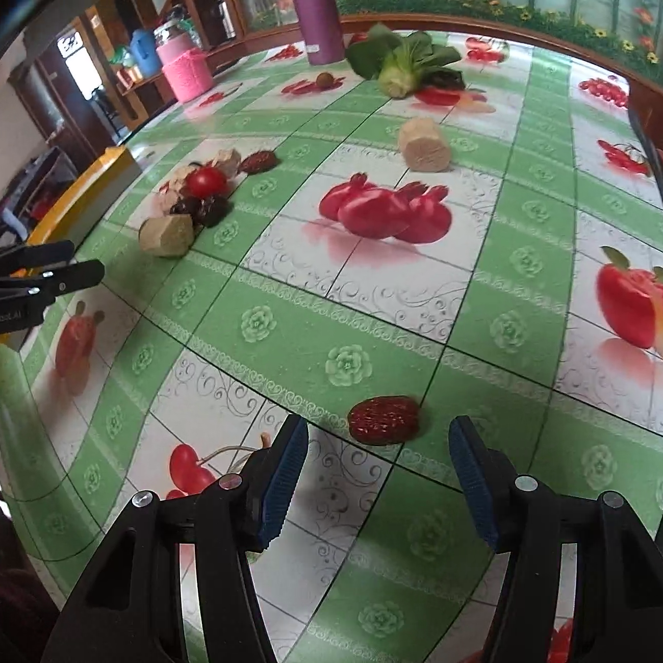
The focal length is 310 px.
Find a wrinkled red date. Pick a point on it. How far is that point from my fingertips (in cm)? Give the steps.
Where the fingertips would meet: at (377, 426), depth: about 12.9 cm
Wrinkled red date: at (381, 419), depth: about 12.2 cm
Ahead = object depth - fingertip depth = 12.2 - 12.9 = -0.7 cm
Right of the fingertips: about 0.2 cm
Down from the fingertips: about -0.5 cm
Distance = sqrt(ahead^2 + right^2 + down^2) = sqrt((-0.7)^2 + 0.2^2 + (-0.5)^2) = 0.9 cm
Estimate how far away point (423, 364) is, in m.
0.15
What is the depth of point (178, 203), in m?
0.19
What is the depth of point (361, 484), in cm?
12.6
